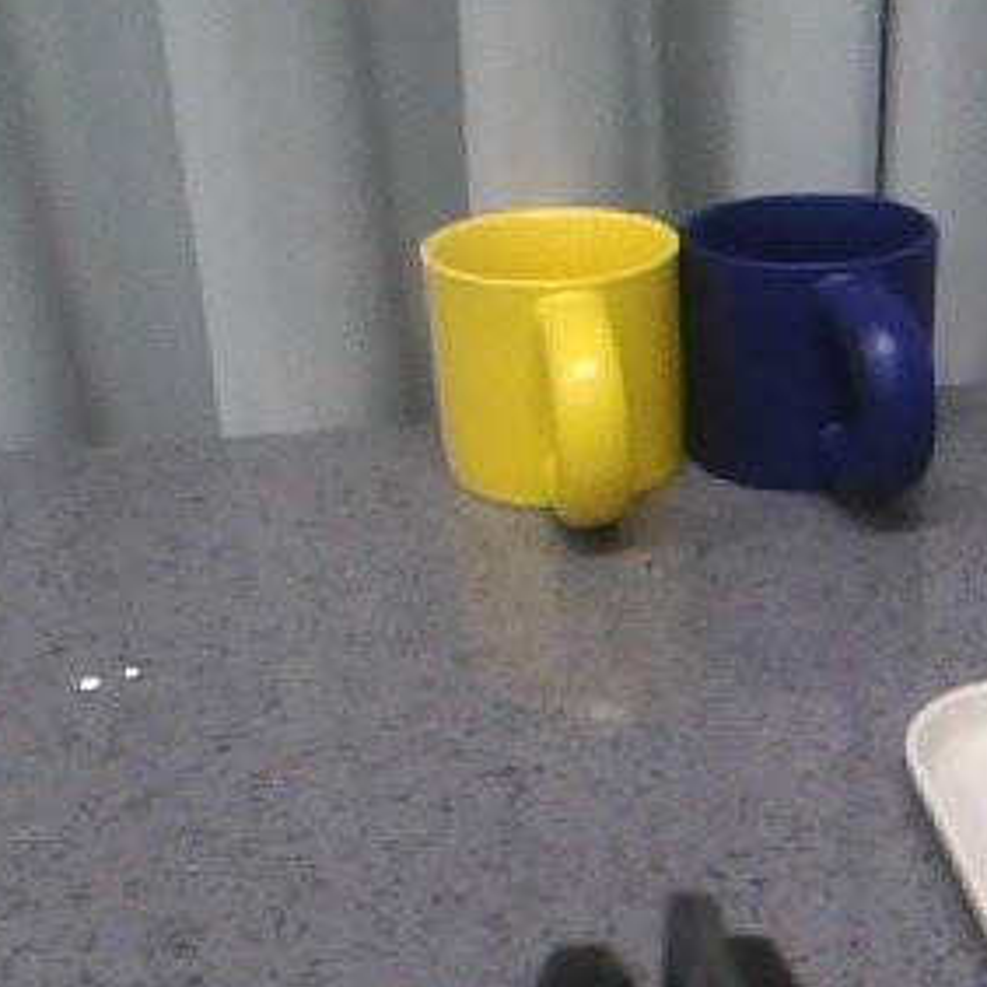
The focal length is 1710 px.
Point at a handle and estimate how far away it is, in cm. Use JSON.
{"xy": [873, 453], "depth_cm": 54.9}
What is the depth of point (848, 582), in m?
0.534
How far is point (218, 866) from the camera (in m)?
0.417
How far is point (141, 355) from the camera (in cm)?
67.1
